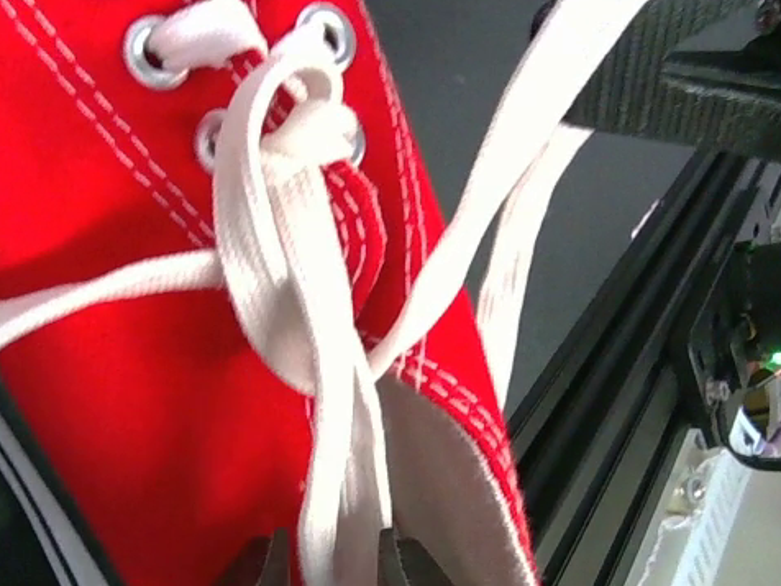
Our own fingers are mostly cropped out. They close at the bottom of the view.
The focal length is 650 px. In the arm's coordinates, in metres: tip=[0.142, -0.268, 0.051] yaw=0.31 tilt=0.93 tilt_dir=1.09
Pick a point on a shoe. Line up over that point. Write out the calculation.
Shoe: at (159, 145)
Spot straight below the gripper: (332, 570)
Error right in the picture ≈ -0.027 m
Error up in the picture ≈ 0.061 m
Picture right, in the arm's axes = (cos(yaw), sin(yaw)) = (cos(0.31), sin(0.31)) = (0.952, 0.305)
Picture up, in the arm's axes = (-sin(yaw), cos(yaw)) = (-0.305, 0.952)
Move = error right × picture right + error up × picture up = -0.027 × (0.952, 0.305) + 0.061 × (-0.305, 0.952) = (-0.044, 0.050) m
Goal = tip + move = (0.142, -0.268) + (-0.044, 0.050) = (0.098, -0.218) m
Distance to move = √((-0.044)² + 0.050²) = 0.067 m
Lined up before the move (within 0.02 m)? 0.067 ≥ 0.02, so no
